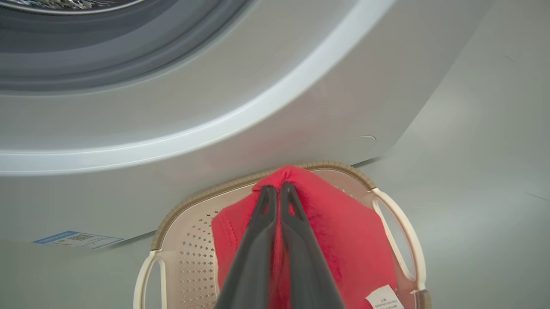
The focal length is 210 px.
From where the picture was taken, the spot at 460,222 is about 390 millimeters away.
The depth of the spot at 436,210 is 398 millimeters.
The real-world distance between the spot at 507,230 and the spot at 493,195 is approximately 71 millimeters.
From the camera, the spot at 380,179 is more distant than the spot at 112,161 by 226 millimeters.
